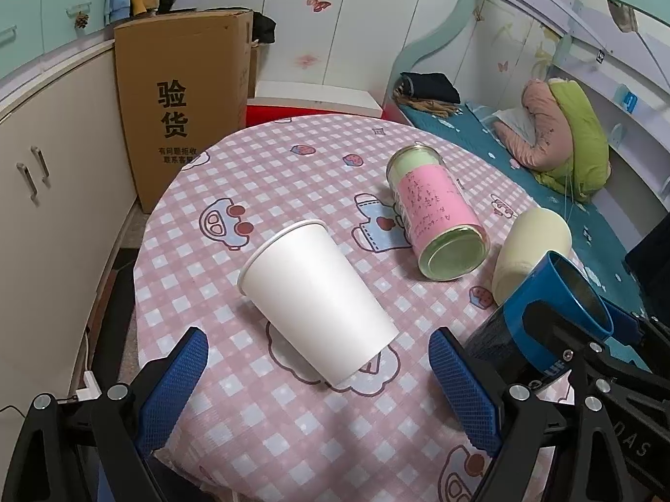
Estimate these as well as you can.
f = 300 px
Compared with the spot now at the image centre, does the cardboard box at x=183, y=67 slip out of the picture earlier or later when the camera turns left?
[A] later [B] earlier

A

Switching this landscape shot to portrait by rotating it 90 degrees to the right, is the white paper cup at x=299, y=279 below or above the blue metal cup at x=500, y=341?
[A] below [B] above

B

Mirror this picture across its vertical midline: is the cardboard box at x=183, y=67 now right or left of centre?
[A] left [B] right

B

